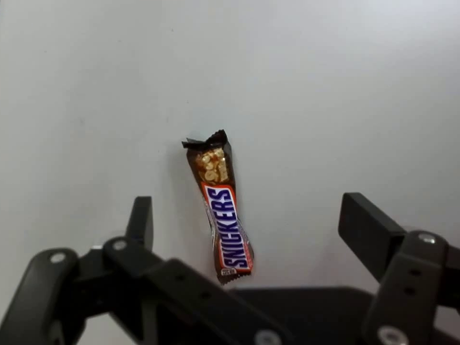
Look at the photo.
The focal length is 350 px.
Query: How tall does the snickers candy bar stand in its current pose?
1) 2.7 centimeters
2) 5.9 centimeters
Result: 1)
